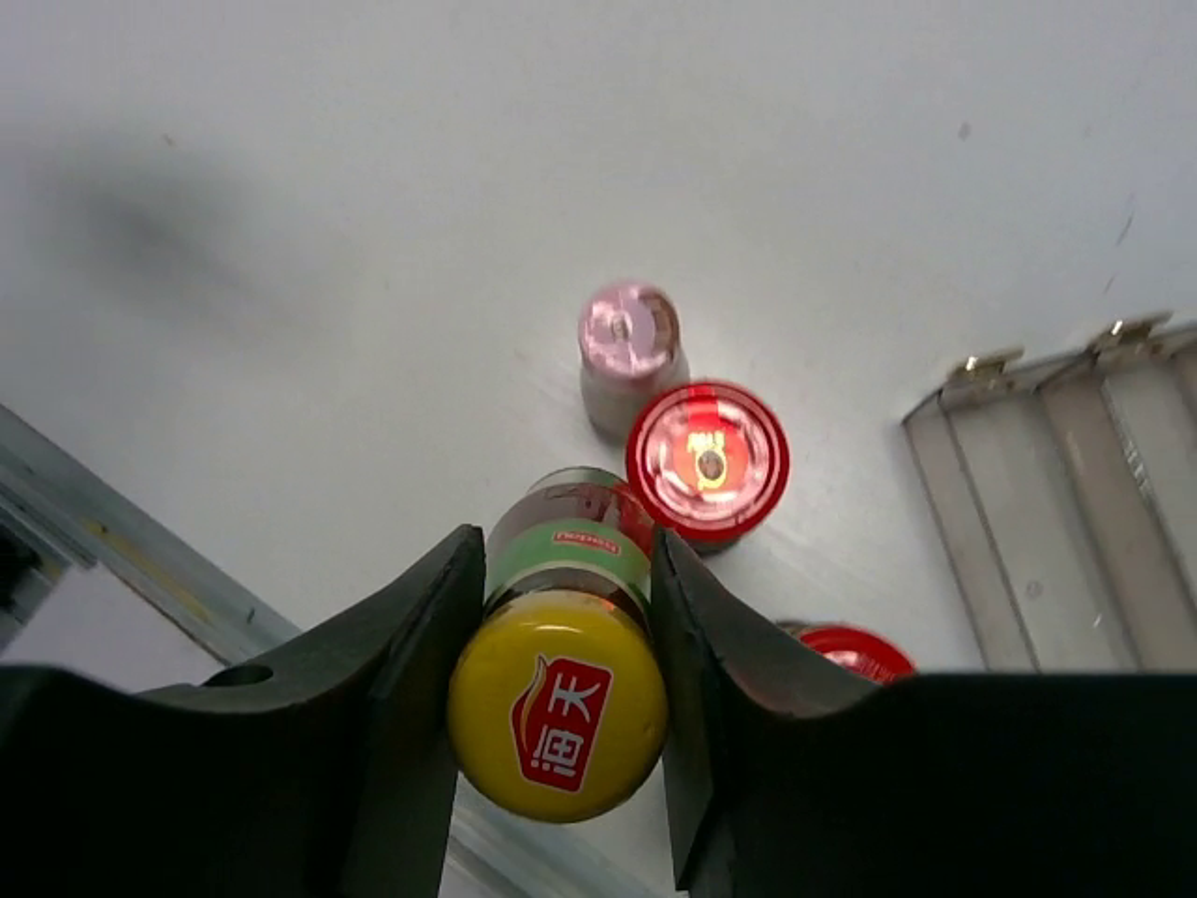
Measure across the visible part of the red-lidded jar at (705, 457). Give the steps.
Physical size ≈ 6.4 cm
Endpoints: (652, 404), (765, 517)
Apparent size = sqrt((765 - 652)^2 + (517 - 404)^2) = 160 px
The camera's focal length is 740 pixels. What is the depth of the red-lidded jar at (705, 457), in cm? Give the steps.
Distance from the camera = focal length * physical size / apparent size = 740 * 6.4 / 160 = 29.6 cm
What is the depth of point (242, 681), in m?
0.072
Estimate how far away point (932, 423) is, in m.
0.421
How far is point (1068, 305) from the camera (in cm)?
42.8
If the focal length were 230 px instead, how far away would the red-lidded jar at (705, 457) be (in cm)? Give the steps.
Distance from the camera = focal length * physical size / apparent size = 230 * 6.4 / 160 = 9.2 cm
